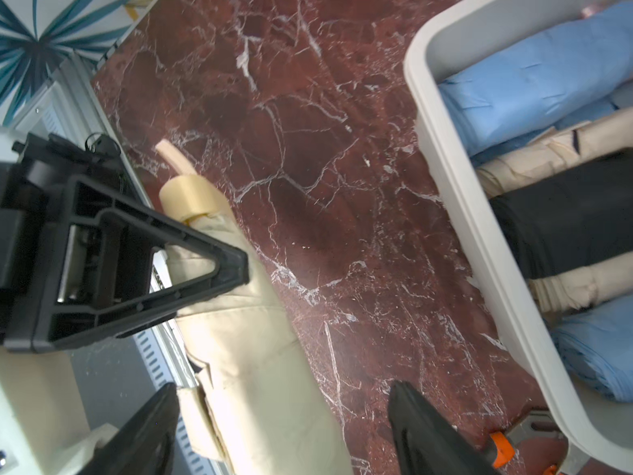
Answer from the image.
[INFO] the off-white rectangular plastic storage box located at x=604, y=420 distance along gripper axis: 46 millimetres
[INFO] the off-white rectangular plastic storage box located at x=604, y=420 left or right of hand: Right
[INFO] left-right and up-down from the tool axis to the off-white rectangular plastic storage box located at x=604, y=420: Right: 201 millimetres and down: 84 millimetres
